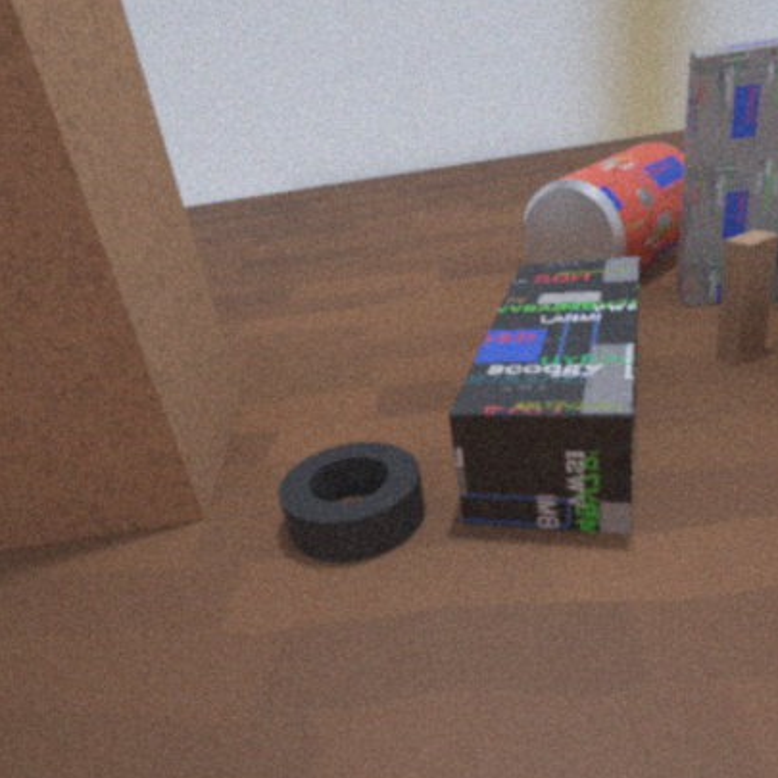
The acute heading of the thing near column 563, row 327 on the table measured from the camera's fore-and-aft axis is 22 degrees.
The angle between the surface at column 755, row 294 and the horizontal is 90 degrees.
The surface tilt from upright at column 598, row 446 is 0 degrees.
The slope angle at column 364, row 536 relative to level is 90 degrees.
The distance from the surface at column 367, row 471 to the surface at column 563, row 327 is 10cm.
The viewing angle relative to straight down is 65 degrees.
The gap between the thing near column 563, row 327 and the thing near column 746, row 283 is 4cm.
